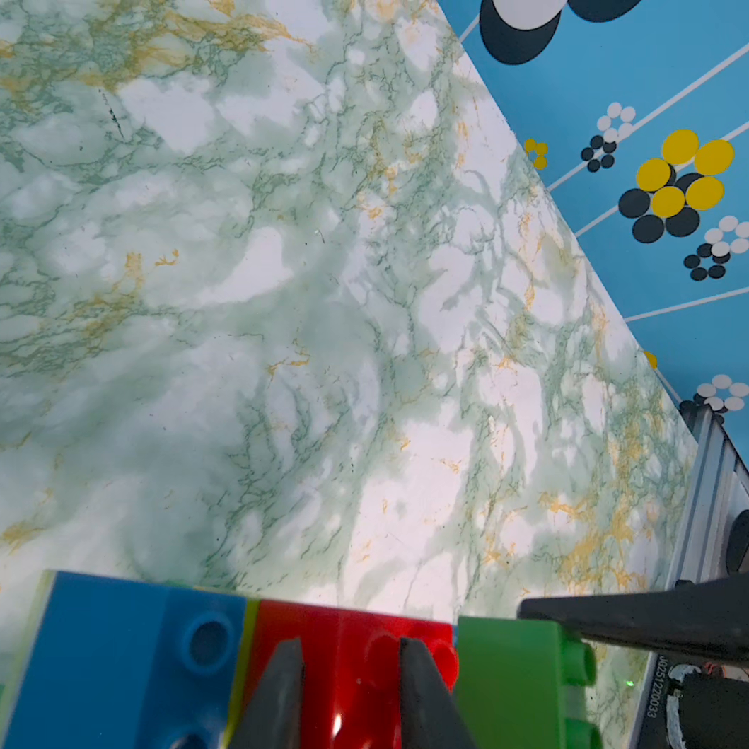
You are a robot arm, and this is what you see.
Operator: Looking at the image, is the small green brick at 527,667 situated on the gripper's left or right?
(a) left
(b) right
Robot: b
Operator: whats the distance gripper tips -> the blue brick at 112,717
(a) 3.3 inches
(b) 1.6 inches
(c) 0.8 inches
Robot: b
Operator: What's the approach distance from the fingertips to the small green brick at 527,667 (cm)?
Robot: 1.4 centimetres
